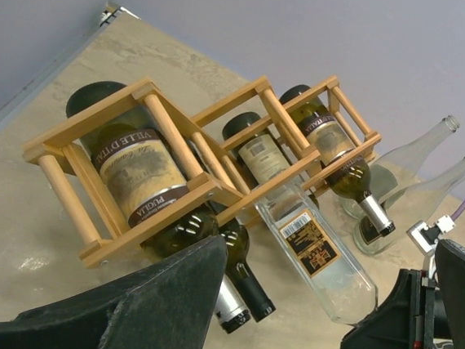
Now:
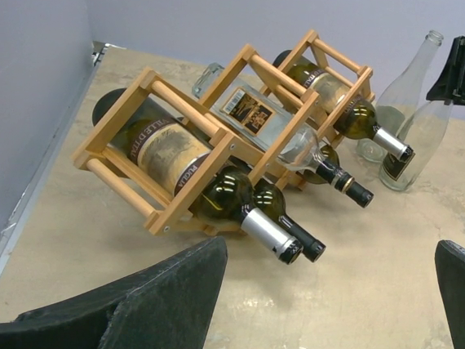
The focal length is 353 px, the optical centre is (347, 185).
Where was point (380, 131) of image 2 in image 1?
[369, 197]
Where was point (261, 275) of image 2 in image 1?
hidden
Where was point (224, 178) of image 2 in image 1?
[191, 218]
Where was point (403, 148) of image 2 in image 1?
[386, 223]
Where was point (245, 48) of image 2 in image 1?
[261, 80]
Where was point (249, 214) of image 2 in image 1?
hidden
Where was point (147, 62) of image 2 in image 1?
[157, 41]
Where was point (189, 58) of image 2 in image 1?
[203, 50]
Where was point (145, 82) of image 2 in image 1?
[139, 92]
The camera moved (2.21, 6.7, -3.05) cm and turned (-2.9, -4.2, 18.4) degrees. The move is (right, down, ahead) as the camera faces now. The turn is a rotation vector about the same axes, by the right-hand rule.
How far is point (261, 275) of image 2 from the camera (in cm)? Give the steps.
Match in image 1: hidden, so can't triangulate
Estimated depth ≈ 52.7 cm
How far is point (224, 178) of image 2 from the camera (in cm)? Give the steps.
Match in image 1: (191, 218)
Lens distortion: small
With the camera's turn undone = (191, 218) rotated by (2.9, 4.2, -18.4) degrees = (236, 242)
Parallax in y = 242 - 178 = 64 px
Pixels from centre = 242 - 185 = 57 px
Depth = (focal length * move down - pixels from centre * move ahead) / parallax = (353 * 6.7 - 57 * (-3.05)) / 64 = (2365.1 - (-173.85)) / 64 = 2538.95 / 64 = 39.7 cm
